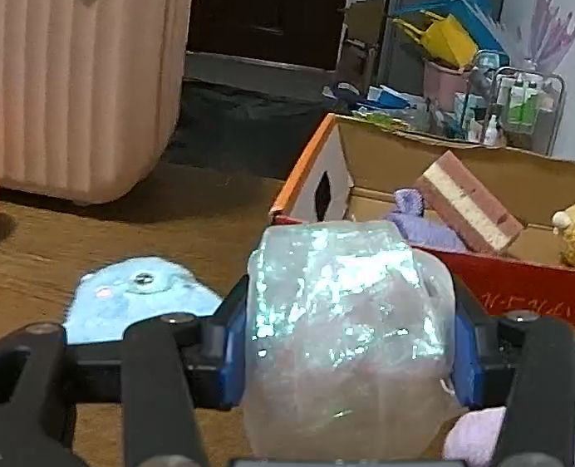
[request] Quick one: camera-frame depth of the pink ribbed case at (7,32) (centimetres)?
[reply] 38.7 centimetres from the camera.
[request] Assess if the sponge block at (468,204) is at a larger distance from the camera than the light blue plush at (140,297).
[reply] Yes
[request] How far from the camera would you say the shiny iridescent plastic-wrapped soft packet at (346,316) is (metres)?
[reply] Around 0.121 metres.
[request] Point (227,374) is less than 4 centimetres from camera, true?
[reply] No
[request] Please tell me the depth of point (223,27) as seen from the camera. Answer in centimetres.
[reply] The camera is 462.0 centimetres from point (223,27).
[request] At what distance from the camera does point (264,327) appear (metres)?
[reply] Close to 0.123 metres.
